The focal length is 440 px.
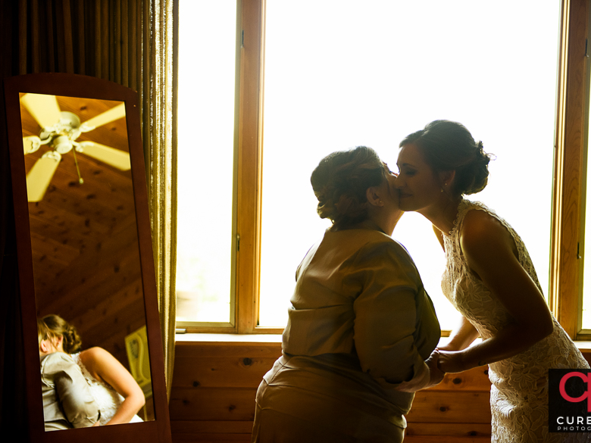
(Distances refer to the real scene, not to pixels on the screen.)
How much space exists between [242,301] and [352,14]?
1.60 meters

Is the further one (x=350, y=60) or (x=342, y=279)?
(x=350, y=60)

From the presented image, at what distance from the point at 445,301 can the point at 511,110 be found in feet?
3.54

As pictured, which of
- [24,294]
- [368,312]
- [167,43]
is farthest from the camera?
[167,43]

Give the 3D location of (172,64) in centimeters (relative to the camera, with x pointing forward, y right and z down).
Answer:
(209, -58, -74)

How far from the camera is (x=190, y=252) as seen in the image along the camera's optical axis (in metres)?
2.30

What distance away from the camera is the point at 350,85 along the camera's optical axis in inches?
90.7

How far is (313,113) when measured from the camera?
90.9 inches

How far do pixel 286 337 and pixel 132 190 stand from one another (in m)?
1.08

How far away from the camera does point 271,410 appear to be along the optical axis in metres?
1.06

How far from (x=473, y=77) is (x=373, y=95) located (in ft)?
1.75

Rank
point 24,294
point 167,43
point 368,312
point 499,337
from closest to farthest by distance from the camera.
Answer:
point 368,312 → point 499,337 → point 24,294 → point 167,43

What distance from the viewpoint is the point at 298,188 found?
234 centimetres

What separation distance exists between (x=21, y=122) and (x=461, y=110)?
204 centimetres

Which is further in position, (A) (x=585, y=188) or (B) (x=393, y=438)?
(A) (x=585, y=188)

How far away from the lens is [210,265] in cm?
231

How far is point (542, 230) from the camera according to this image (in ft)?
7.75

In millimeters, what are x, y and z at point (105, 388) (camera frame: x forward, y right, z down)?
(1754, -753, 662)

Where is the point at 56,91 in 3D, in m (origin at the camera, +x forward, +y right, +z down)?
(1.75, -0.95, -0.52)

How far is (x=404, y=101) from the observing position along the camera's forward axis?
231 cm

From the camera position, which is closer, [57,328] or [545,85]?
[57,328]

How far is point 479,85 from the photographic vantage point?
2.32 meters

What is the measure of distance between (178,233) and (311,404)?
148 centimetres
